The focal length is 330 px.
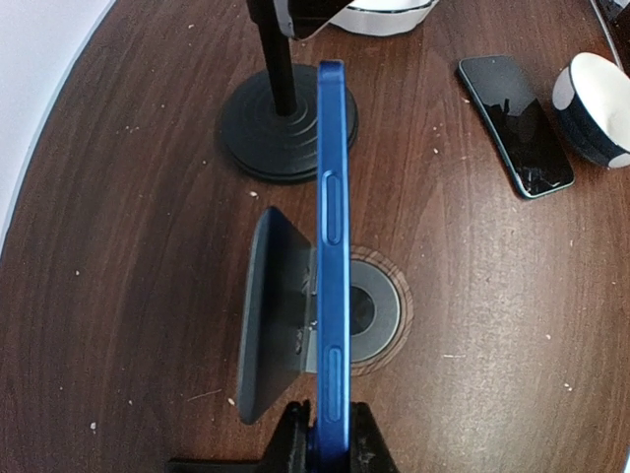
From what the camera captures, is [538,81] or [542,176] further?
[538,81]

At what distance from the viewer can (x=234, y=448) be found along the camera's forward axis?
0.215m

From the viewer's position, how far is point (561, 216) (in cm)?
24.4

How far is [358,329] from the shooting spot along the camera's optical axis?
221mm

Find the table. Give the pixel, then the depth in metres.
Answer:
(117, 247), 0.246 metres

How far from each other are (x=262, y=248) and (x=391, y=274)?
0.159 meters

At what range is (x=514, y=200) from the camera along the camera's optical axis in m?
0.247

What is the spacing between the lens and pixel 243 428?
21.8 centimetres

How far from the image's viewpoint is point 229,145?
0.797 feet

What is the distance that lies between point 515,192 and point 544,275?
7.4 cm

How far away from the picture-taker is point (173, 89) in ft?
0.901

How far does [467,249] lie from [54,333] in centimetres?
37.0

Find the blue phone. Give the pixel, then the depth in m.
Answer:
[331,247], 0.075 m

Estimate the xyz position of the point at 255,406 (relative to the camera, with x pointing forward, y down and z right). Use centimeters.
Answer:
(9.1, 4.8, -2.1)

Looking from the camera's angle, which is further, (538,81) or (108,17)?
(108,17)

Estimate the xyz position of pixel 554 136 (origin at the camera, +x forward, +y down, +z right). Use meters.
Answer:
(0.251, -0.104, 0.219)

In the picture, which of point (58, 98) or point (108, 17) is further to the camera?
point (108, 17)

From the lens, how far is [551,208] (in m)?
0.246

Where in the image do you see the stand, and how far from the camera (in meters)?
[268, 315], 0.099 meters

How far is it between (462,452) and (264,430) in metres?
0.155
